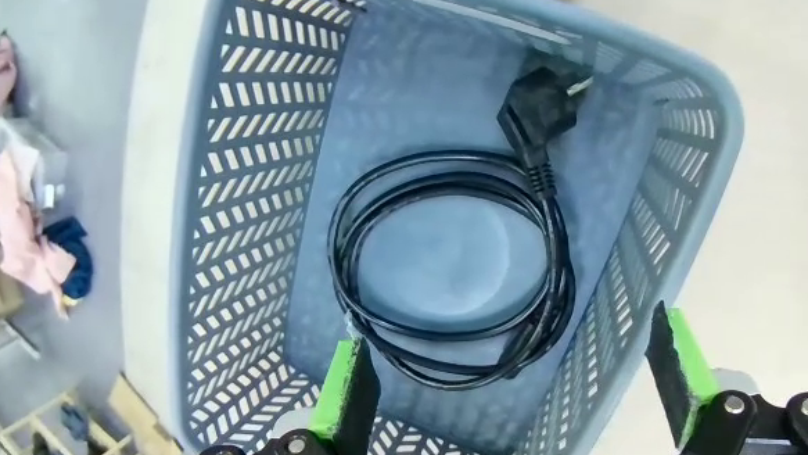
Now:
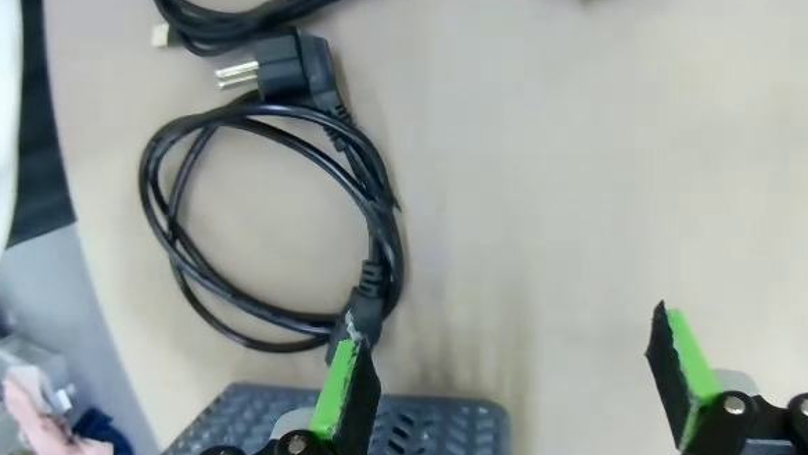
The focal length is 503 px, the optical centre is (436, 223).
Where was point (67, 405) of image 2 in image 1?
[49, 203]
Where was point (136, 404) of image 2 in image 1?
[118, 226]
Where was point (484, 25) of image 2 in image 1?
out of view
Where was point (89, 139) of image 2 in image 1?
out of view
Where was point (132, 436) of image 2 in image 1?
[99, 259]
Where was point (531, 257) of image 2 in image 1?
out of view
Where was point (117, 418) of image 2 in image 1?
[91, 235]
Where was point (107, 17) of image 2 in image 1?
out of view
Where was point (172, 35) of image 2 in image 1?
out of view
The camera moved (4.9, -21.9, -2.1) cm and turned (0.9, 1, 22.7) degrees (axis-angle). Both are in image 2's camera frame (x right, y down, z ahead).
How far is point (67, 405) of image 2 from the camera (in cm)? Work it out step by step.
Same point in image 1: (49, 203)
Lens distortion: too large to triangulate
Estimated depth: about 172.6 cm
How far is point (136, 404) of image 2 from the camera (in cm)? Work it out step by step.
Same point in image 1: (118, 226)
Lens distortion: too large to triangulate
Estimated depth: about 176.6 cm
